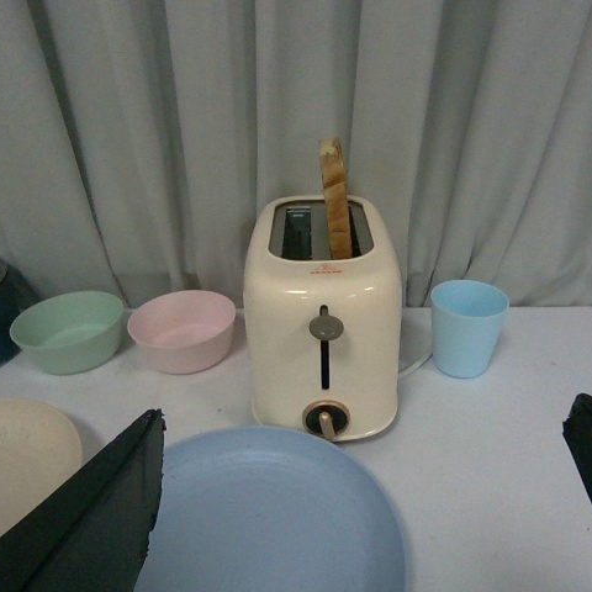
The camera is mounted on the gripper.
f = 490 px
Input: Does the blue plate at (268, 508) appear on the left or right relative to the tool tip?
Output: The blue plate at (268, 508)? left.
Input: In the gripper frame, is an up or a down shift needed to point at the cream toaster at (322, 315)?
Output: Shift down.
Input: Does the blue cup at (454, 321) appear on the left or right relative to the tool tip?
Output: The blue cup at (454, 321)? right.
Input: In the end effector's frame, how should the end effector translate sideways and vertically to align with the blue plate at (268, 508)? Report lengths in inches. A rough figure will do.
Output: The gripper should go 1 inch left and 10 inches down.
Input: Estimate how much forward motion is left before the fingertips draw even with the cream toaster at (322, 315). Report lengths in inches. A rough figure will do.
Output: Roughly 9 inches ahead of the tips.
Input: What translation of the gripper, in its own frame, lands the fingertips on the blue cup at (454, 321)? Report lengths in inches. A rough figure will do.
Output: Measured from the fingertips in gripper coordinates, the blue cup at (454, 321) lies 5 inches right, 7 inches down and 13 inches forward.
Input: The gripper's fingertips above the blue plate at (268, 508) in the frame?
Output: Yes.
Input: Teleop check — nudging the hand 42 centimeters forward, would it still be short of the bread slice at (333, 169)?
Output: no
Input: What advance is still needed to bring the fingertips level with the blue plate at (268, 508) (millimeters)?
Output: Around 169 millimeters forward.
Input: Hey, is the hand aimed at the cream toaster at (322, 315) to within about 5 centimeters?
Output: no
